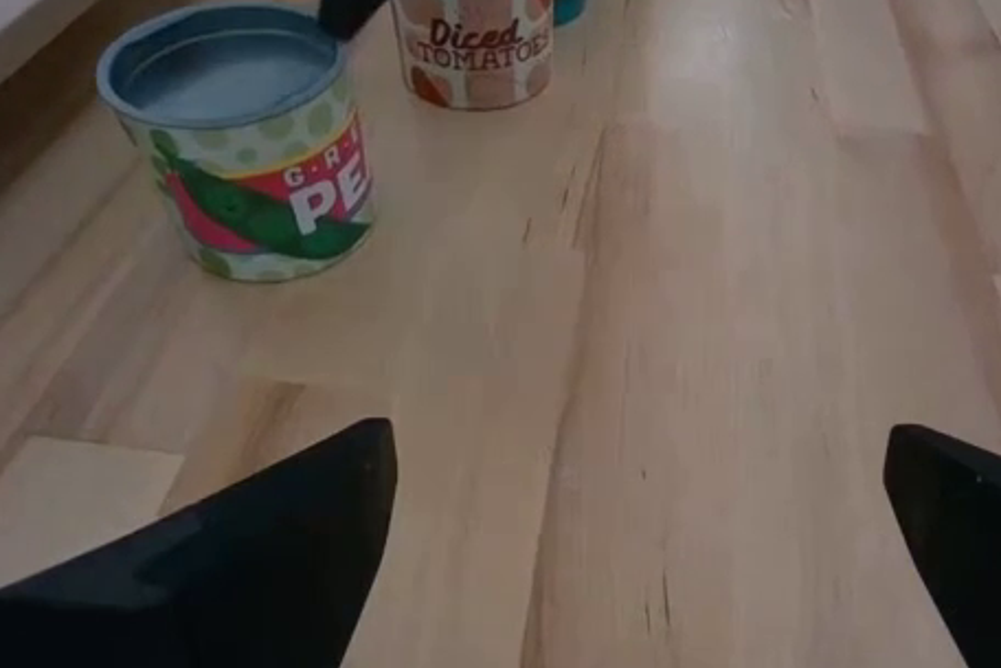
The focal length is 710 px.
| required jaw opening for the can at pixel column 225, row 78 | 2.2 in. |
| longest extent of the can at pixel column 225, row 78 | 3.3 in. |
